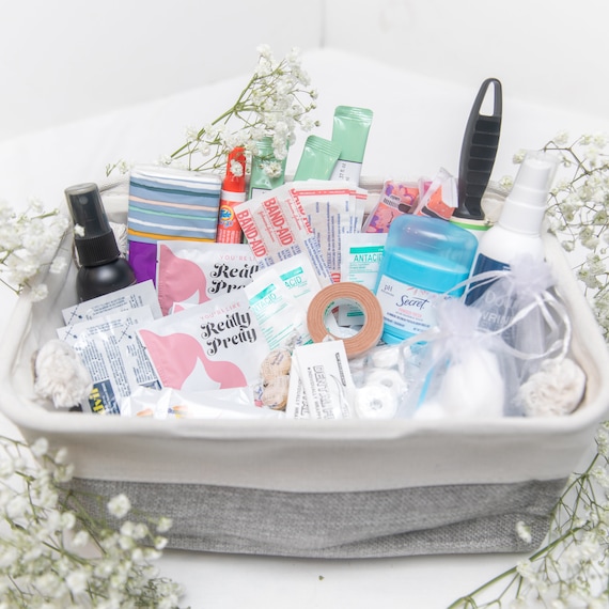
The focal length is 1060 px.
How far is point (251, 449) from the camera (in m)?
0.645
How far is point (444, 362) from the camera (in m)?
0.701
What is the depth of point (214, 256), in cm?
81.9
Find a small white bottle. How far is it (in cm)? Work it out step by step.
Position in the image: (517, 220)
Opposite edges: (470, 303), (550, 155)
Size in pixels = sqrt((550 - 470)**2 + (303 - 155)**2) = 168 px
Real size ~ 11.7 cm
Depth = focal length * real size / size in pixels = 1060 * 11.7 / 168 = 73.8 cm
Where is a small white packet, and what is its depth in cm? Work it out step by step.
Position in the image: (196, 404)
Opposite edges: (121, 404), (283, 415)
Size in pixels = sqrt((283 - 121)**2 + (415 - 404)**2) = 162 px
Real size ~ 11.2 cm
Depth = focal length * real size / size in pixels = 1060 * 11.2 / 162 = 73.3 cm
